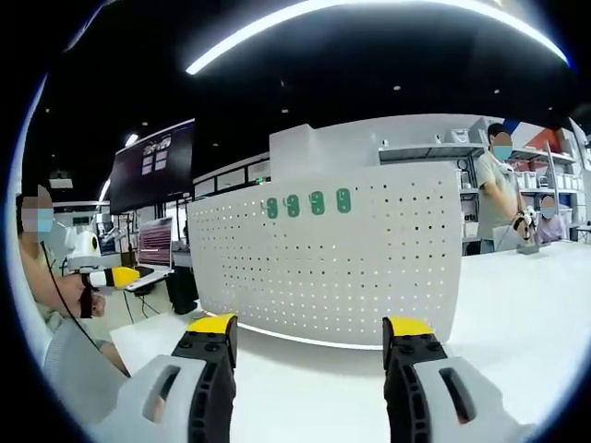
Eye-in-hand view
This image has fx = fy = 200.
whats closer to the camera the spot at (441, 330) or the spot at (258, 181)
Answer:
spot at (441, 330)
Which sits in front relative to the camera, the spot at (368, 355) or the spot at (150, 317)?
Answer:
spot at (368, 355)
How far away does the spot at (168, 127) sit from the point where this was shot, in cm?
Answer:
64.2
How far apart, point to point, are the spot at (261, 324) and the spot at (441, 330), in cm?
Answer:
42.9
How far from the spot at (275, 89) is the spot at (168, 127), in cm?
Answer:
199.0
Tell me whether the spot at (275, 89) is closer to the camera than the spot at (261, 324). Write 1 for yes and 0 for no.
Answer:
0
